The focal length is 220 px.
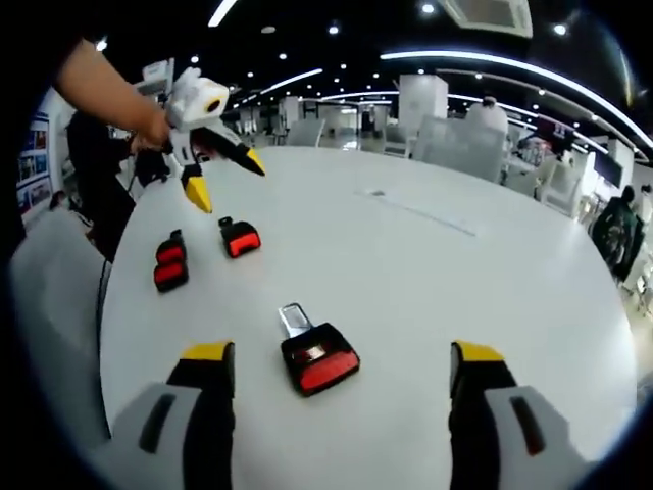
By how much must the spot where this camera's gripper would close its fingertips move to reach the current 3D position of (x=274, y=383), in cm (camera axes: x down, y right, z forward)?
(4.4, -5.1, 1.7)

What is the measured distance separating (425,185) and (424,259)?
402mm

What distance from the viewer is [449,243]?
0.312 m

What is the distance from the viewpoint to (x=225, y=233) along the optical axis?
290 mm

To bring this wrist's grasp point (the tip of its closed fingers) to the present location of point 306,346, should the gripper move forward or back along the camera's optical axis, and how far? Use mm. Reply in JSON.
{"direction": "forward", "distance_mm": 22}

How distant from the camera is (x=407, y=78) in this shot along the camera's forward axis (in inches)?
143.83

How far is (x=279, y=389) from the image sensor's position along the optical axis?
0.138 metres

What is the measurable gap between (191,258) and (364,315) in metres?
0.271

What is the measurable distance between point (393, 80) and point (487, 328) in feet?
21.327

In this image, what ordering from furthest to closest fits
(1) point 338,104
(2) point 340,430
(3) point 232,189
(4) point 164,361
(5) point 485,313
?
(1) point 338,104
(3) point 232,189
(5) point 485,313
(4) point 164,361
(2) point 340,430

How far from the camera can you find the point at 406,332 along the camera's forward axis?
0.183 m

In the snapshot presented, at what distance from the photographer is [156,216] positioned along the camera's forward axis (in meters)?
0.454

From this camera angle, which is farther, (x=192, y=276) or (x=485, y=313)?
(x=192, y=276)

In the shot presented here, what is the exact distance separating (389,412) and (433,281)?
0.543 feet

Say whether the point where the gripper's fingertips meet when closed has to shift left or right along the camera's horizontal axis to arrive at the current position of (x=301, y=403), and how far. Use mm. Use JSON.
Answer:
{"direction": "left", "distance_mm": 28}

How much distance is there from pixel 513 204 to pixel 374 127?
5665 mm

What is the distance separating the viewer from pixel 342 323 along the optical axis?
196 millimetres

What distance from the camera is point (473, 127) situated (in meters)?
0.738

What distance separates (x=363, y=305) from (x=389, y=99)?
21.237 ft

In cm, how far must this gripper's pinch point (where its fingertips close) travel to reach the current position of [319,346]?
2.8

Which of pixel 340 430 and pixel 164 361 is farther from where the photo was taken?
pixel 164 361

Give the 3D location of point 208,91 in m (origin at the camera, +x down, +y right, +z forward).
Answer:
(-0.196, -0.156, 0.178)

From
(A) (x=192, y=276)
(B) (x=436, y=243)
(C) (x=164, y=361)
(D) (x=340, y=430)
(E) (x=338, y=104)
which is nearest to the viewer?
(D) (x=340, y=430)

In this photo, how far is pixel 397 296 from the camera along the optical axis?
0.732ft

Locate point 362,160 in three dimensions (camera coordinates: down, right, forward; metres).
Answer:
(-0.391, 0.125, 0.889)

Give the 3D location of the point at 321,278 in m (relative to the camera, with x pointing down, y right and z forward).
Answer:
(0.034, -0.014, 0.251)

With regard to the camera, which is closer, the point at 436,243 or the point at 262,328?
the point at 262,328
